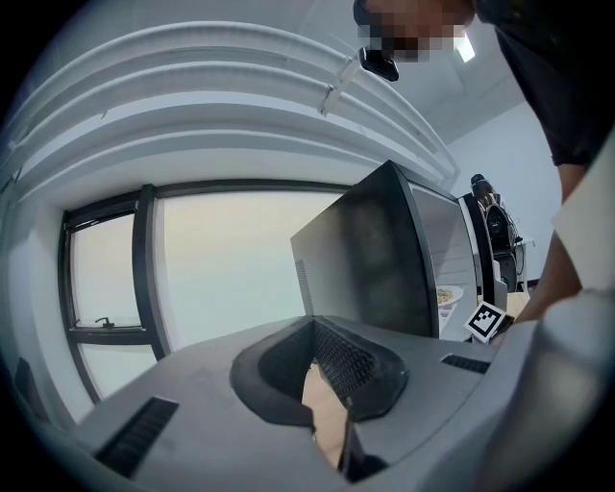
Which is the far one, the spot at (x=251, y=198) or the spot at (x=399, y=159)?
the spot at (x=399, y=159)
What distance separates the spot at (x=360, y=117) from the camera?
29.5 inches
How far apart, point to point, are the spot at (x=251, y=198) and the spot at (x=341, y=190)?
30.7 inches
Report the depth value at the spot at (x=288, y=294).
35.4 inches
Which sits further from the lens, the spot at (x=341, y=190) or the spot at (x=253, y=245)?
the spot at (x=341, y=190)
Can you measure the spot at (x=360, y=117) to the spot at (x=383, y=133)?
11.5 inches
